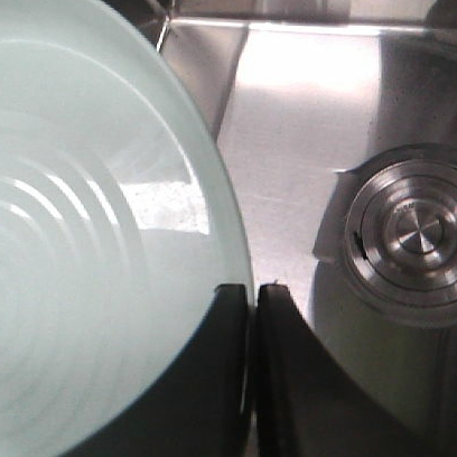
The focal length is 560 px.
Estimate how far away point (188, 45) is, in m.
0.55
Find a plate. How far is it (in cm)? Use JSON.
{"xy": [71, 234], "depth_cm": 16.3}
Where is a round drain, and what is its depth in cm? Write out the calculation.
Location: (425, 238)
Opposite edges: (401, 318), (447, 151)
Apparent size = sqrt((447 - 401)^2 + (318 - 151)^2) = 173 px
Real size: about 13.4 cm
Distance = focal length * real size / apparent size = 560 * 13.4 / 173 = 43.4 cm
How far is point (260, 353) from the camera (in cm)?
10.0
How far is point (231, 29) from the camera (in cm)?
53.7
